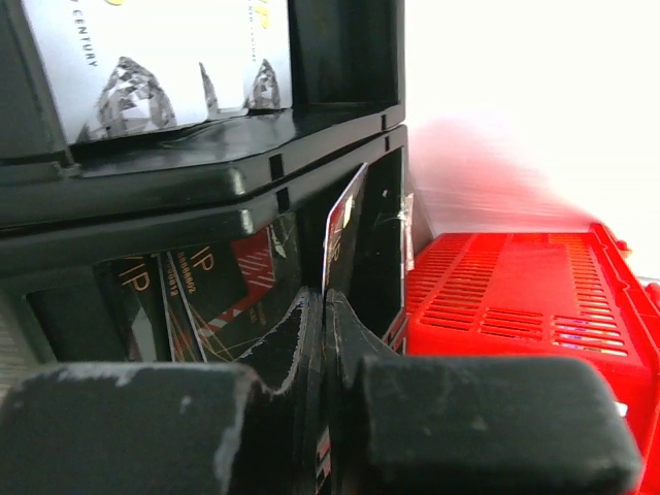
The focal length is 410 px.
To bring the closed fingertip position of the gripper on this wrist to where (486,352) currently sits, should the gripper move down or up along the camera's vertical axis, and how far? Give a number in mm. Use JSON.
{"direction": "down", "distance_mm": 54}

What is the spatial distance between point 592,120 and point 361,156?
450 millimetres

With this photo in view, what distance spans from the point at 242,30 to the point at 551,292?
335 millimetres

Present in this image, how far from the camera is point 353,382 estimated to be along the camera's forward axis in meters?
0.040

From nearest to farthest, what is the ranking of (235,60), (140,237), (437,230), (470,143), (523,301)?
(140,237), (235,60), (523,301), (470,143), (437,230)

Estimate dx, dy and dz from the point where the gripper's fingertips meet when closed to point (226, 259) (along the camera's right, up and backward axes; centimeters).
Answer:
(-4.2, 1.4, -2.8)

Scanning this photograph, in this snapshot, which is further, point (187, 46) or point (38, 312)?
point (187, 46)

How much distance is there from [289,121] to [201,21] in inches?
1.86

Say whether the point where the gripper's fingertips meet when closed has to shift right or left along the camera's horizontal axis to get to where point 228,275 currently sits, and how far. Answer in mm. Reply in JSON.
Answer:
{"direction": "left", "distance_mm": 42}

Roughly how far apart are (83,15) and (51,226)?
0.191 feet

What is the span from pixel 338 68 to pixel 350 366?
17.7 cm

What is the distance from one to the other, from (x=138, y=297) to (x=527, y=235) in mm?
560

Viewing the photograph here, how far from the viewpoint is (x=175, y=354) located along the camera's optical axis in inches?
6.16

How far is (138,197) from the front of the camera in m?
0.097

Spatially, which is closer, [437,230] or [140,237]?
[140,237]

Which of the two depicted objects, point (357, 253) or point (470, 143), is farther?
point (470, 143)

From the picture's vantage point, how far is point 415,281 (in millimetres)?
433

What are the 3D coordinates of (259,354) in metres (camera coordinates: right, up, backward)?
(-0.015, -0.022, -0.087)

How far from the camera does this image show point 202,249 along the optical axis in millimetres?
161

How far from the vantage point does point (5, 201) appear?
0.091 m

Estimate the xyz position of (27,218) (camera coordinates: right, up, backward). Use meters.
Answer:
(-0.070, 0.007, -0.093)

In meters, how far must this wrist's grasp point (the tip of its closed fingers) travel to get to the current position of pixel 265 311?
0.071

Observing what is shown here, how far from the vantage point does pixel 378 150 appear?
181mm

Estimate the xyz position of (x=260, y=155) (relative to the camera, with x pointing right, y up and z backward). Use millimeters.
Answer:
(-19, 25, -109)

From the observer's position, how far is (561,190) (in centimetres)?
54.0

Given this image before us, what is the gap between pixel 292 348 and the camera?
0.295ft

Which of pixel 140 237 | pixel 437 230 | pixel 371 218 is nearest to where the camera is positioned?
pixel 140 237
